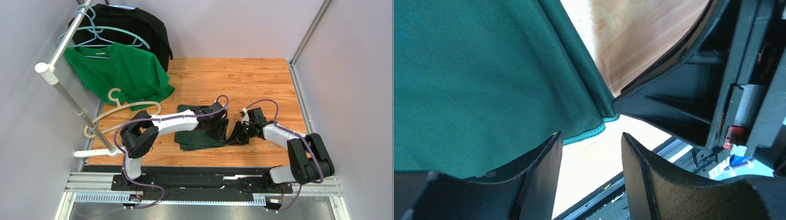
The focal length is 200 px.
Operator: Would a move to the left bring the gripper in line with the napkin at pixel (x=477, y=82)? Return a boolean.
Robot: true
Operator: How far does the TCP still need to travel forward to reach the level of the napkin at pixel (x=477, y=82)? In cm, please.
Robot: 2.5 centimeters
